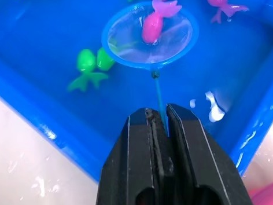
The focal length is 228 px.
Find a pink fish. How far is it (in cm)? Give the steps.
Position in the image: (152, 26)
Edge pixels: (142, 37), (168, 1)
Apparent size = √((168 − 142)² + (37 − 1)²) = 44 px
Actual size ≈ 3.6 cm
Distance from the camera = focal length × actual size ÷ apparent size = 228 × 3.6 ÷ 44 = 18.7 cm
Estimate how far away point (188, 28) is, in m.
0.17
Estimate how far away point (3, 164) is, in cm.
22.0
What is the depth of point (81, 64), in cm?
19.7
